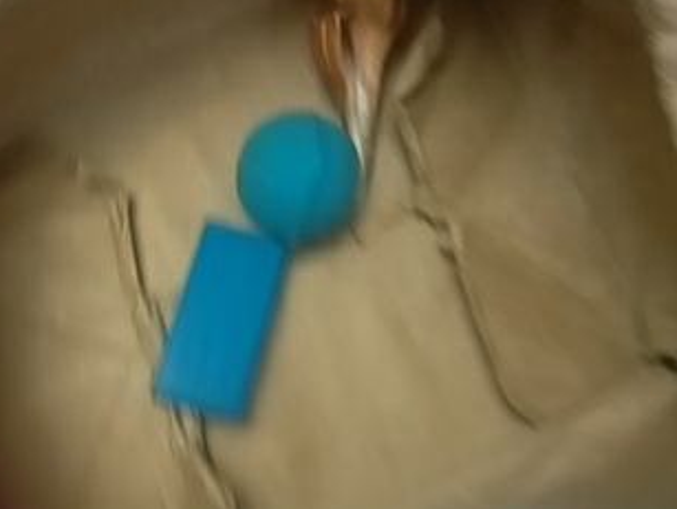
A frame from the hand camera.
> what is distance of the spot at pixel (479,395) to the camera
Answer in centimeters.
25.6
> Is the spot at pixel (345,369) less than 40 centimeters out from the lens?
Yes
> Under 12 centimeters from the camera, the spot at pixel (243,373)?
No
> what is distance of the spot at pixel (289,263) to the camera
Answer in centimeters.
25.4
